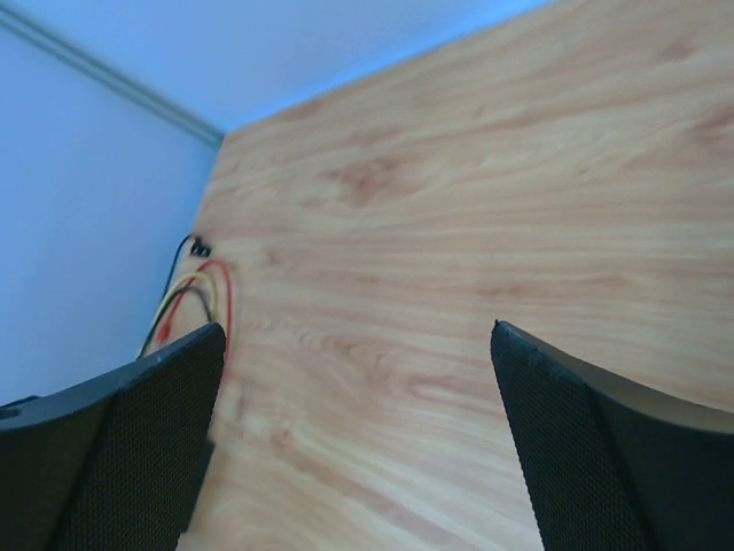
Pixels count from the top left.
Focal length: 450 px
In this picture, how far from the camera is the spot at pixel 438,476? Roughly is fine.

Estimated at 12 inches.

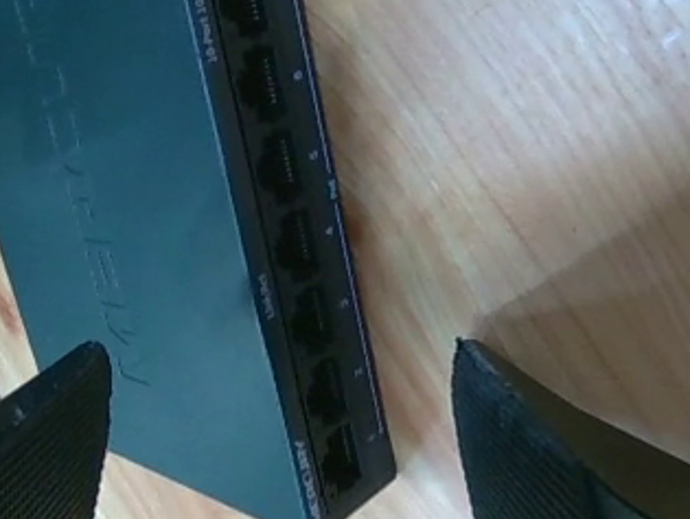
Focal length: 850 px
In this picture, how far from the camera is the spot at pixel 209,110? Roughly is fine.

Estimated at 5 inches.

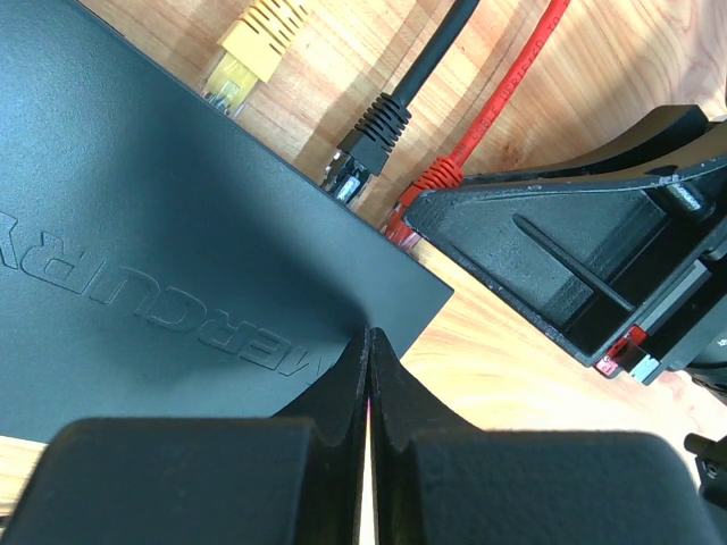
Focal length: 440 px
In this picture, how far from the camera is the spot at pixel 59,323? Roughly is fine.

Estimated at 4 inches.

